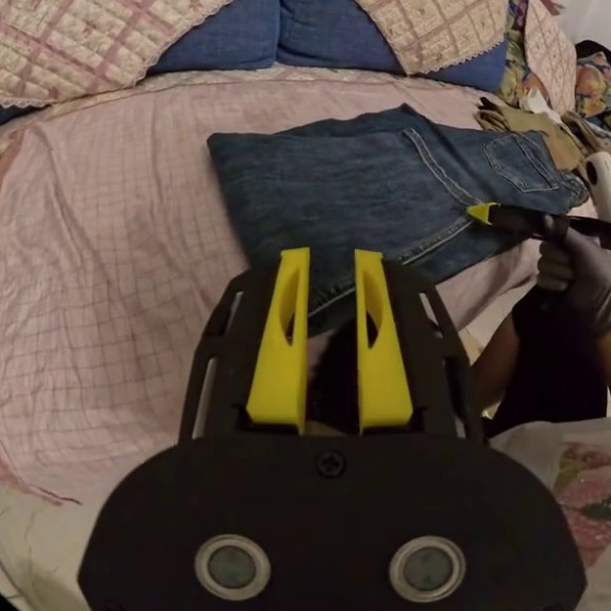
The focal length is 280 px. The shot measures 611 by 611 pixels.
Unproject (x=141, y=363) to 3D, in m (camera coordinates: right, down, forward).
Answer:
(-0.171, 0.065, 0.263)

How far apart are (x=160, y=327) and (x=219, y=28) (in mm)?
698

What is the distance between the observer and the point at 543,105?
2.940ft

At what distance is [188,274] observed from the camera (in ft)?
0.973

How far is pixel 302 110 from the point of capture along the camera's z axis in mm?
493

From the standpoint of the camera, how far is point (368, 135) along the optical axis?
0.447 metres

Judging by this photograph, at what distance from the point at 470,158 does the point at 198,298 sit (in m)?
0.615

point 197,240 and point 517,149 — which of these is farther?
point 517,149

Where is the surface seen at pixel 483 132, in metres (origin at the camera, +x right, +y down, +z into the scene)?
(0.488, -0.458, 0.552)

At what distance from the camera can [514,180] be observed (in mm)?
483

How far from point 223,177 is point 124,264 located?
17.8cm

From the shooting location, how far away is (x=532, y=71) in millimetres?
798

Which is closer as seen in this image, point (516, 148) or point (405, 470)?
point (405, 470)

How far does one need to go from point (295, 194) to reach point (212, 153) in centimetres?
15.3

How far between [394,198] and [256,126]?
0.973ft

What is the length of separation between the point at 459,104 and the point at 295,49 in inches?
24.31

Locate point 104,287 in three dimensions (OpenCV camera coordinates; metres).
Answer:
(-0.234, -0.010, 0.275)

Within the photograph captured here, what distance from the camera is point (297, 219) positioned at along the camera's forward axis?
0.332 meters

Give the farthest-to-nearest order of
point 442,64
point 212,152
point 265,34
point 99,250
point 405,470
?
point 442,64, point 265,34, point 212,152, point 99,250, point 405,470

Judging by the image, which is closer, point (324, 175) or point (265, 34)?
point (324, 175)

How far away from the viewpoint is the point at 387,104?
57.9 centimetres

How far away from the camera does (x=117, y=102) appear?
42.1 centimetres

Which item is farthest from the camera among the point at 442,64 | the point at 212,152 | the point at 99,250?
the point at 442,64
